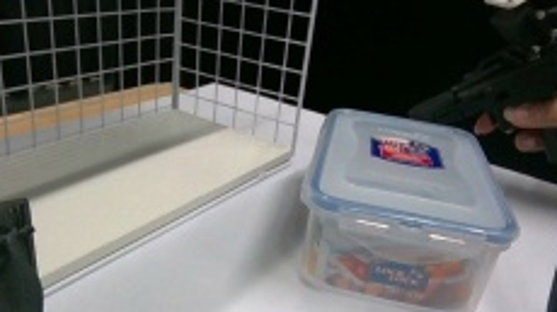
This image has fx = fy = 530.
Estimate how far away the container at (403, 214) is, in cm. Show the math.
Physical span ≈ 12.4 cm
Edge pixels: (300, 187), (515, 239)
Span in pixels = √((515 - 300)² + (239 - 187)²) = 221 px
Distance = focal length × physical span / span in pixels = 530 × 12.4 / 221 = 29.7 cm
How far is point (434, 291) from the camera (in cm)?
31.7
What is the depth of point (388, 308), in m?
0.330
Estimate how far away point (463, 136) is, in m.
0.424
